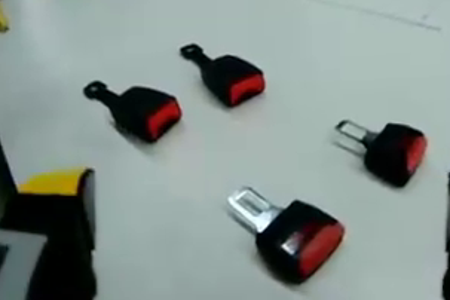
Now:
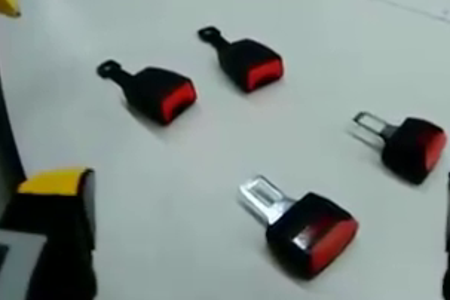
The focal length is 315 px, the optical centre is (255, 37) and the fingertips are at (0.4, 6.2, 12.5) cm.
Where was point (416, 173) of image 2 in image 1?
[399, 176]
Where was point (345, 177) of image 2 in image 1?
[329, 184]
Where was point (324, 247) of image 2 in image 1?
[312, 252]
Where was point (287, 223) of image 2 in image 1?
[275, 230]
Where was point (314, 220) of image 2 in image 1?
[301, 226]
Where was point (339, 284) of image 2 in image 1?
[329, 288]
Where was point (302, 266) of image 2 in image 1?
[291, 271]
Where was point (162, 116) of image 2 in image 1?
[149, 134]
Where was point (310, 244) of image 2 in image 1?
[298, 249]
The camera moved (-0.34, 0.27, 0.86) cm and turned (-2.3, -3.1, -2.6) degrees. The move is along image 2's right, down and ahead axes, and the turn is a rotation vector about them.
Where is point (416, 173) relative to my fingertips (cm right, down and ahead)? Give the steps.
Same point in image 1: (399, 176)
Lens distortion: too large to triangulate
Depth ≈ 21.1 cm
Right of the camera ≈ 12.9 cm
Down from the camera ≈ 10.8 cm
From the fingertips = (right, down, depth) - fingertips = (12.9, 10.8, 21.1) - (0.4, 6.2, 12.5) = (12.5, 4.6, 8.6) cm
Between the fingers? no
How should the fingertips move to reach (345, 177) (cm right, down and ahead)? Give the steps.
Same point in image 1: (329, 184)
Lens distortion: too large to triangulate
Depth ≈ 23.3 cm
Right of the camera ≈ 7.4 cm
Down from the camera ≈ 11.5 cm
From the fingertips = (right, down, depth) - fingertips = (7.4, 11.5, 23.3) - (0.4, 6.2, 12.5) = (7.0, 5.3, 10.8) cm
Between the fingers? no
